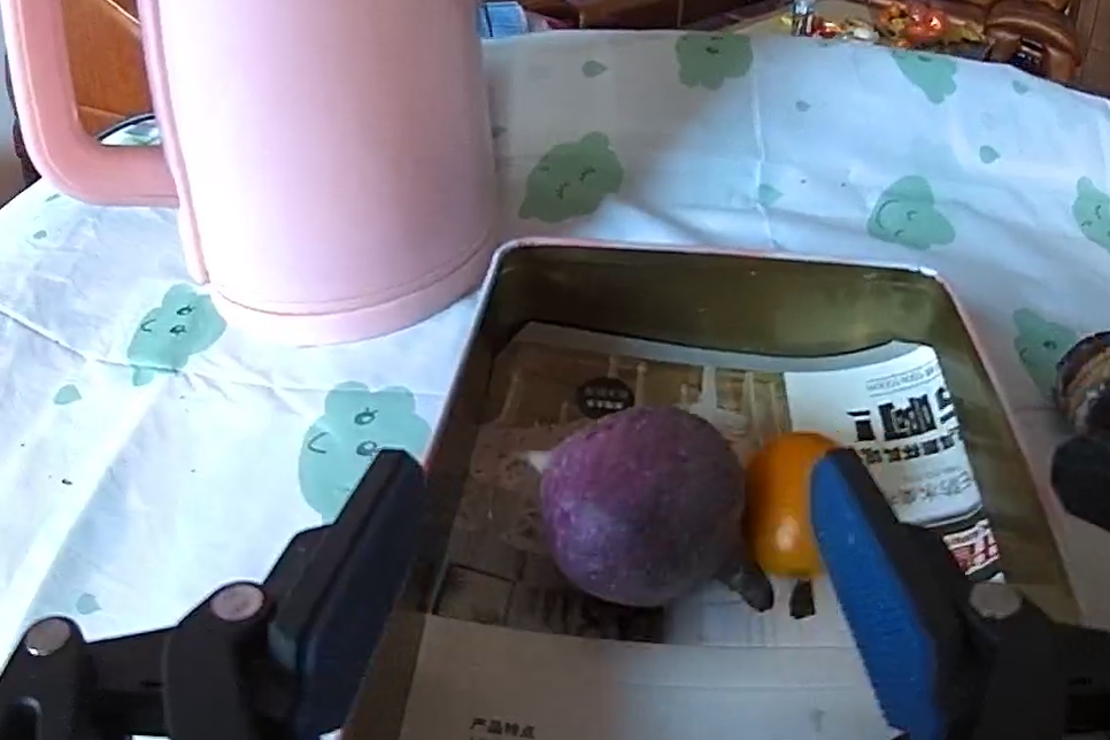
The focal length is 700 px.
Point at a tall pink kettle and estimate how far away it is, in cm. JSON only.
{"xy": [315, 13], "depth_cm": 19.9}
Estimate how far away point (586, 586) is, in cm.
15.0
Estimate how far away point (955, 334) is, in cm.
20.4
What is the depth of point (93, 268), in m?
0.261
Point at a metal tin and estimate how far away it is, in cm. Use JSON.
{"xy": [725, 276], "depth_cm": 23.0}
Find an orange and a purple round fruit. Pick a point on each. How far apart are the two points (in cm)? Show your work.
Orange: at (784, 499), depth ≈ 16.0 cm
Purple round fruit: at (640, 503), depth ≈ 14.5 cm
Offset in the image plane ≈ 3.5 cm
Depth offset = 16.0 − 14.5 = 1.5 cm
Total distance = √(offset in the image plane² + depth offset²) = √(3.5² + 1.5²) = 3.8 cm
